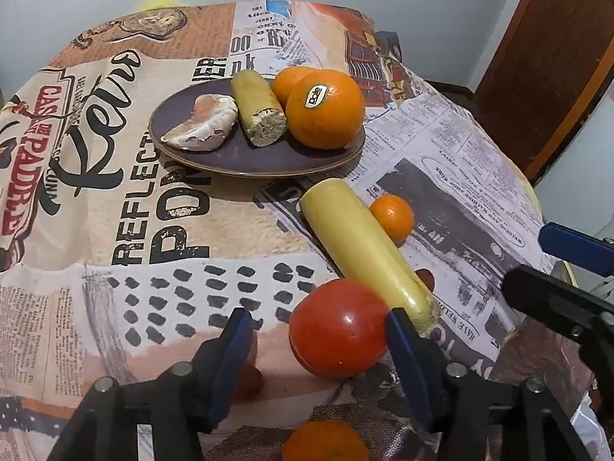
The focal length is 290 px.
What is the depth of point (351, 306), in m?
0.117
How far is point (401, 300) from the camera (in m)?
0.140
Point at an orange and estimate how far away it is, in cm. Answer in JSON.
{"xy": [325, 455], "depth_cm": 8.7}
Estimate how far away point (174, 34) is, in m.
0.328
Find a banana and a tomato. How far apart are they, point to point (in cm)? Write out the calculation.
Banana: at (341, 221), depth ≈ 16.1 cm
Tomato: at (338, 326), depth ≈ 11.2 cm
Difference in the image plane ≈ 4.6 cm
Depth difference = 16.1 - 11.2 = 4.9 cm
Straight-line distance = √(difference in the image plane² + depth difference²) = √(4.6² + 4.9²) = 6.7 cm
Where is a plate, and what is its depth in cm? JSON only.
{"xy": [238, 158], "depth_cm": 20.3}
